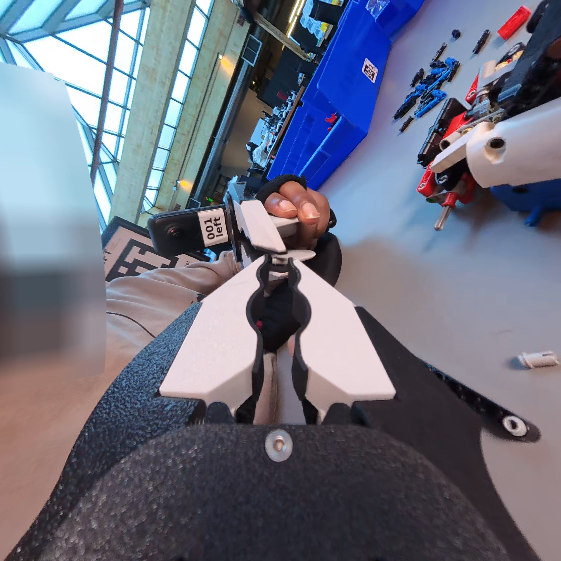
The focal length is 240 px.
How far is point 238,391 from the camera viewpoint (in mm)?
69

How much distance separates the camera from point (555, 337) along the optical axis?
9.1 centimetres

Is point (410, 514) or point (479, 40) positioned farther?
point (479, 40)

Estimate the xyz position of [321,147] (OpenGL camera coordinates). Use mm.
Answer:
(68, 220, -390)

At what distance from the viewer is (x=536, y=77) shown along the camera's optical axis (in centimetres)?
7.9

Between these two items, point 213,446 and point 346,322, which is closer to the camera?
point 213,446

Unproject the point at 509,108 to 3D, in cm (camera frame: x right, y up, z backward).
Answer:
(9.0, 6.7, -9.2)

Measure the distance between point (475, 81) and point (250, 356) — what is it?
0.220 meters

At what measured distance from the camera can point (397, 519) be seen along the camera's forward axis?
0.132ft

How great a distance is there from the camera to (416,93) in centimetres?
26.9

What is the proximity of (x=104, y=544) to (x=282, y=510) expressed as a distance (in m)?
0.029

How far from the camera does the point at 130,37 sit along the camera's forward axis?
4594 mm

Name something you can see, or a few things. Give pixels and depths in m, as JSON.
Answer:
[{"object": "blue plastic bins", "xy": [334, 100], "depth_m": 0.335}]

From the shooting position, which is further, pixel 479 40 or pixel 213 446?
pixel 479 40

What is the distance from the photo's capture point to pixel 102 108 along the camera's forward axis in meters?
4.180

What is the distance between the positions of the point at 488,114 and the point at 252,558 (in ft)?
0.653

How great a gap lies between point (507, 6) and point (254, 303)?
33.1cm

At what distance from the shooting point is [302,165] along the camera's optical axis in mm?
546
